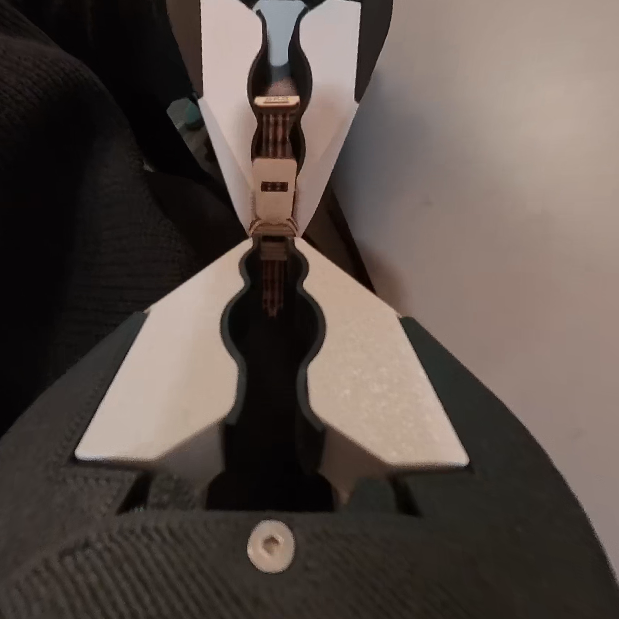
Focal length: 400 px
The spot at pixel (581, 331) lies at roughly 131 millimetres from the camera.
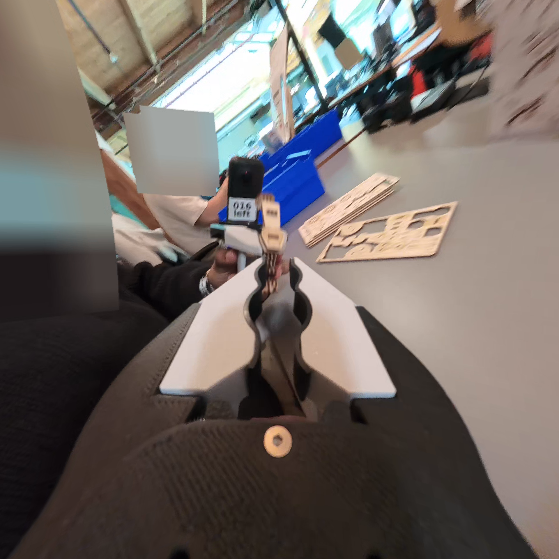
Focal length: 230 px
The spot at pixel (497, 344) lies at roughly 156 millimetres from the camera.
